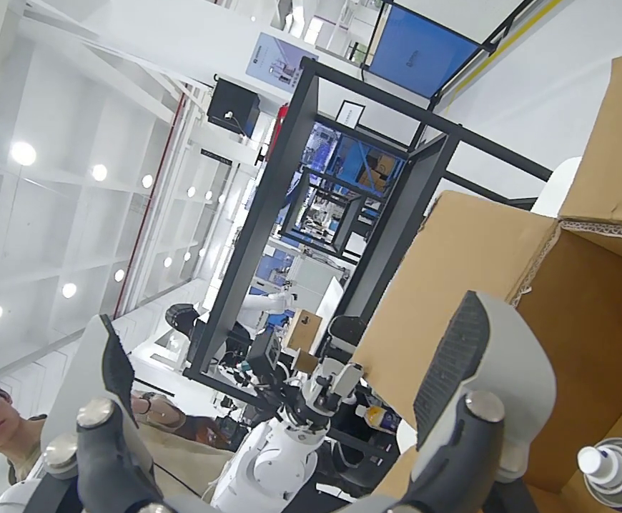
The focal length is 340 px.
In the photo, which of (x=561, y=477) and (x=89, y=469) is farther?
(x=561, y=477)

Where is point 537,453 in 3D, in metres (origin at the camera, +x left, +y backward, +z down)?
(-0.205, -0.302, 0.179)

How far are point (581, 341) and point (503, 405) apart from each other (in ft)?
0.934

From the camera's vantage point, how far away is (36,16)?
374.1 cm

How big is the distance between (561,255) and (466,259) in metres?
0.081

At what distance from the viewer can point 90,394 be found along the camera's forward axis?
0.083 meters

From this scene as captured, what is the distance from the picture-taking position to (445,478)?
0.200 ft

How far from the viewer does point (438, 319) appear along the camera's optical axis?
346mm

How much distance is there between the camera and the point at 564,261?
27.3 cm

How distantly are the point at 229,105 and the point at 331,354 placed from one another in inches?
147.56

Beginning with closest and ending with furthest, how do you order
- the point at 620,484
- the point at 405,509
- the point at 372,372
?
1. the point at 405,509
2. the point at 620,484
3. the point at 372,372

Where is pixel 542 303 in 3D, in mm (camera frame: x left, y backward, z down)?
(-188, -281, 40)

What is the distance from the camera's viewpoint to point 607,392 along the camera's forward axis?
0.947ft

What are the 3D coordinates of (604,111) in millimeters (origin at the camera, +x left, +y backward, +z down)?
(-214, -251, -106)

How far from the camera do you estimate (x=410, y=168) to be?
1030 mm

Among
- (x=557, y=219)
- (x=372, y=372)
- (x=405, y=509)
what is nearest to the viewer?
(x=405, y=509)

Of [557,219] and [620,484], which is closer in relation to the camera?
[620,484]

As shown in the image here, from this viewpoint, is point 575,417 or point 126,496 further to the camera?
point 575,417

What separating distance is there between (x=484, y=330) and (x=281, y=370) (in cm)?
44.2

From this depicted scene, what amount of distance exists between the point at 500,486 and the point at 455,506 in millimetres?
26

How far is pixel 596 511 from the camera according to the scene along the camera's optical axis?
279mm

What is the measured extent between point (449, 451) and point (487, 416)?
1.1cm

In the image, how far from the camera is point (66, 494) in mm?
69
